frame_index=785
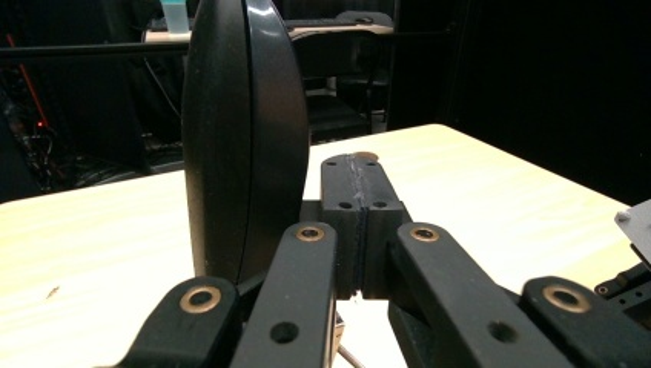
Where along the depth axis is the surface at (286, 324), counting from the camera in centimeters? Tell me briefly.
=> Depth: 5 cm.
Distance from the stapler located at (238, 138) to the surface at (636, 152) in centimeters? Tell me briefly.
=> Around 115 cm, point to point.
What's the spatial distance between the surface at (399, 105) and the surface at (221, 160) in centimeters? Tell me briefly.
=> I'd say 161 cm.
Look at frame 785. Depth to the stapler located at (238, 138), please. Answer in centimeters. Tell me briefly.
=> About 9 cm from the camera.
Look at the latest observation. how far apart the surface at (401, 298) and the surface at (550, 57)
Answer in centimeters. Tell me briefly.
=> roughly 127 cm
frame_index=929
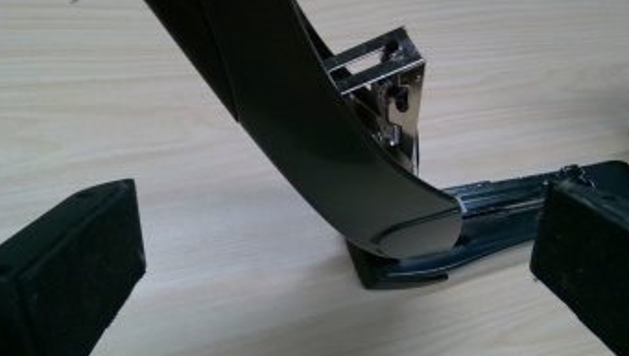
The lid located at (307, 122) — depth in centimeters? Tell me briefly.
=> It's about 9 cm away.
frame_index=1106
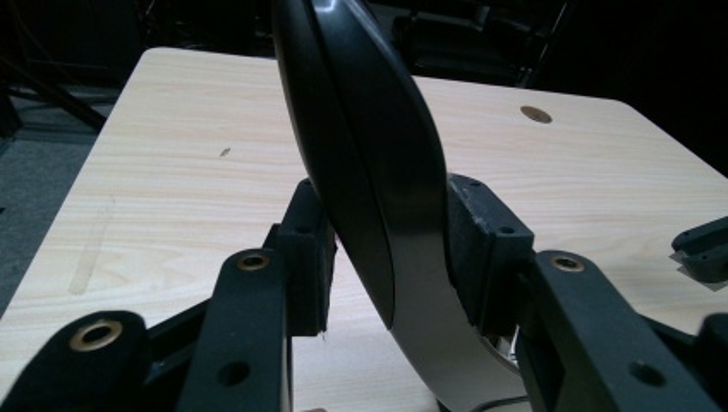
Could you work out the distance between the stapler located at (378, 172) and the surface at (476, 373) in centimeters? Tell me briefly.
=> About 9 cm apart.
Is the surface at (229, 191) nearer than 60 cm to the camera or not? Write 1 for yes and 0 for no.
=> 1
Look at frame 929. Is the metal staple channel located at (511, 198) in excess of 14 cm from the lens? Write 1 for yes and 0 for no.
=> 1
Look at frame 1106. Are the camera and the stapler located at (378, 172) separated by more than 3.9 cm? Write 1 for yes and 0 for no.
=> 1
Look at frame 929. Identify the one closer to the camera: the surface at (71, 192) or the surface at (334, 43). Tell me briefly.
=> That would be the surface at (71, 192).
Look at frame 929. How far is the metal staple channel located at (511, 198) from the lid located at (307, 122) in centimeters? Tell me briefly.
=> approx 18 cm
